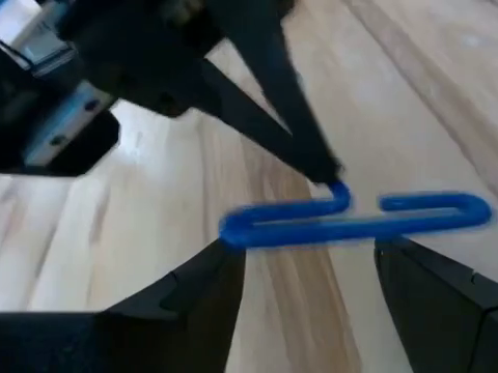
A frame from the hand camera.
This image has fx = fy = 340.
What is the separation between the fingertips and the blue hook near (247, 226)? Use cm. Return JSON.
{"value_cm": 2.5}
